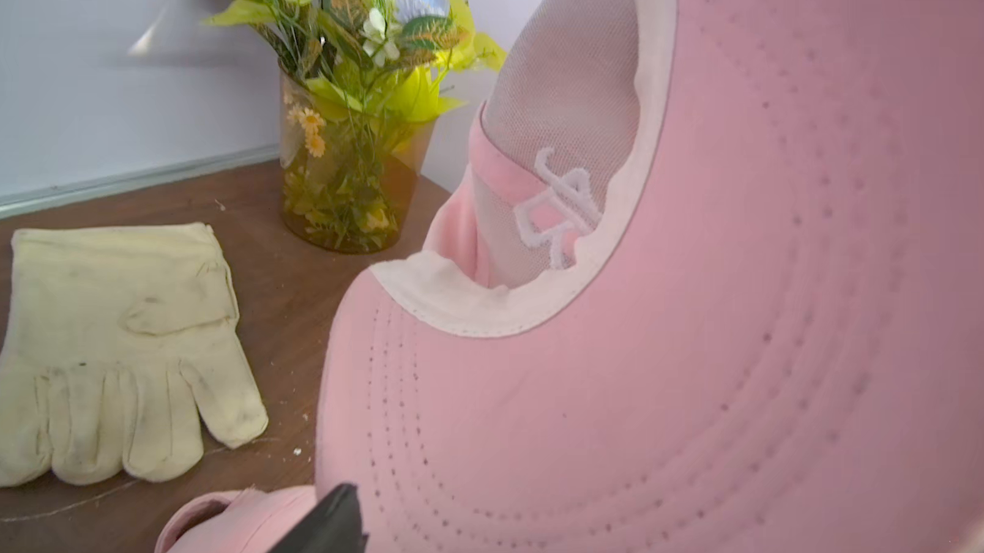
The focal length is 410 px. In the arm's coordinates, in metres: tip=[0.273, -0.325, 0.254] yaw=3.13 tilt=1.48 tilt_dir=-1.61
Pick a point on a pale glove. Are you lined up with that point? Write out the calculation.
Pale glove: pixel (112, 351)
Where the gripper would land, going straight down: below the picture
Offset right in the picture: about -0.239 m
Offset up in the picture: about 0.163 m
Picture right, in the arm's axes = (cos(yaw), sin(yaw)) = (cos(3.13), sin(3.13)) = (-1.000, 0.012)
Picture up, in the arm's axes = (-sin(yaw), cos(yaw)) = (-0.012, -1.000)
Move = offset right * picture right + offset up * picture up = -0.239 * (-1.000, 0.012) + 0.163 * (-0.012, -1.000) = (0.237, -0.166) m
Goal = tip + move = (0.273, -0.325) + (0.237, -0.166) = (0.510, -0.491) m
Length of the move = sqrt(0.237^2 + (-0.166)^2) = 0.289 m
Lined up (within 0.02 m)? 0.289 >= 0.02, so no
